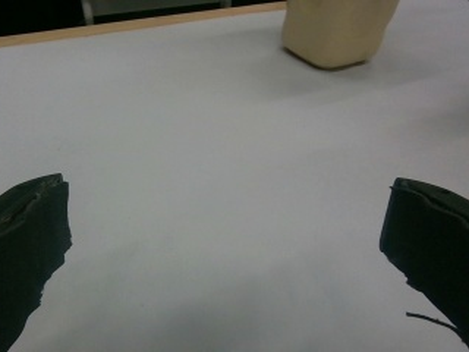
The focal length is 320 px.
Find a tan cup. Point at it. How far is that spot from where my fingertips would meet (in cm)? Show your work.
Where the fingertips would meet: at (222, 197), depth ≈ 11.4 cm
Tan cup: at (333, 28), depth ≈ 29.2 cm
Forward = object depth - fingertip depth = 29.2 - 11.4 = 17.8 cm
Right of the fingertips ≈ 11.8 cm
Down from the fingertips ≈ -14.4 cm
Distance = √(forward² + right² + down²) = √(17.8² + 11.8² + (-14.4)²) = 25.8 cm
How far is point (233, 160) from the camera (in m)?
0.22
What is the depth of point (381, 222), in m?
0.18
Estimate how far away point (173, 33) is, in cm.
39.1
